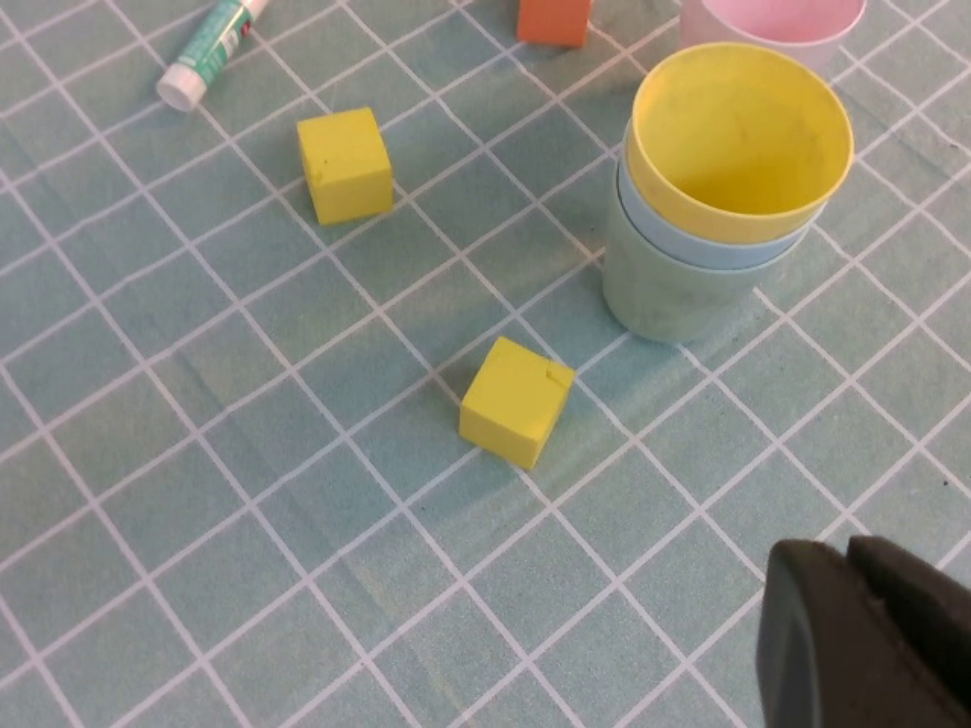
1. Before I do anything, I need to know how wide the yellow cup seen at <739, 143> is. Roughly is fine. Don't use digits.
eight centimetres
